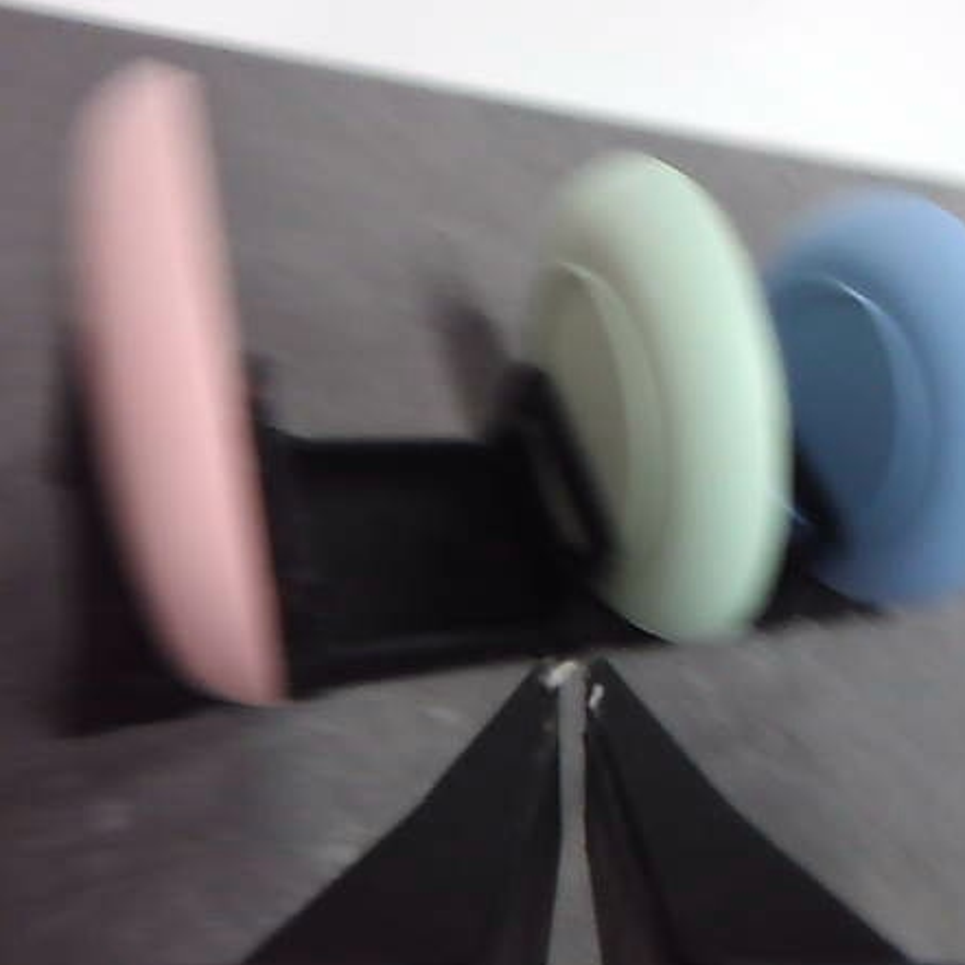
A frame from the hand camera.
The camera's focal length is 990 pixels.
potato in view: NO
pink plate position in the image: (173, 379)
